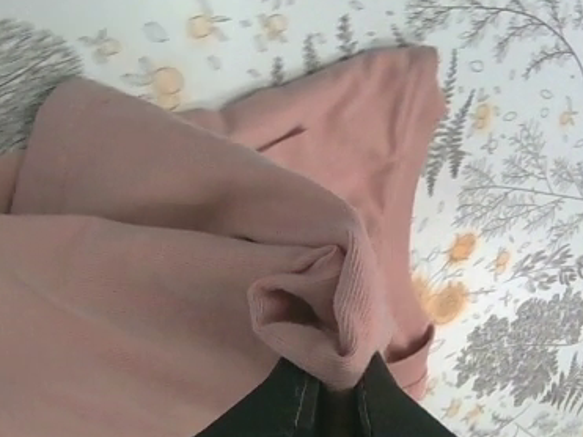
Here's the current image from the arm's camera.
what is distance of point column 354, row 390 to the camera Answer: approximately 0.118 m
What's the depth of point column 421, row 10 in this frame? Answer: approximately 0.296 m
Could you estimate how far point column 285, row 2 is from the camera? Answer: approximately 0.259 m
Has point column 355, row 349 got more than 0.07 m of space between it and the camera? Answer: yep
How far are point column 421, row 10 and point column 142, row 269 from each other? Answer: approximately 0.188 m
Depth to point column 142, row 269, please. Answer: approximately 0.193 m
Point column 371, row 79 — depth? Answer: approximately 0.292 m
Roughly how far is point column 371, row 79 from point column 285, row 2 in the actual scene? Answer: approximately 0.057 m
